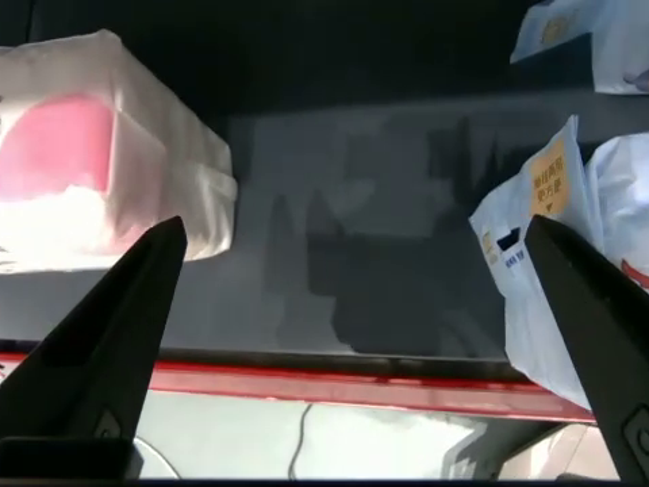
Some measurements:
I need to know which is nearer the camera, the surface at (222,242) or the surface at (541,223). Answer in a sentence.
For the surface at (222,242) versus the surface at (541,223), closer to the camera is the surface at (541,223).
Does the surface at (310,364) appear deeper in the image than the surface at (549,215)? True or false?
true
Find the distance between the surface at (503,43) and the camera. Measure in centimetres. Answer in a sentence.
The distance between the lens and the surface at (503,43) is 22.7cm.
What is the distance between the camera and the surface at (294,92)? Measure in centimetres. Answer in a sentence.
The camera depth at the surface at (294,92) is 24.9cm.
what depth is the surface at (327,172) at
Measure in centimetres. Answer in a sentence.
The surface at (327,172) appears at a camera distance of 23.5cm.
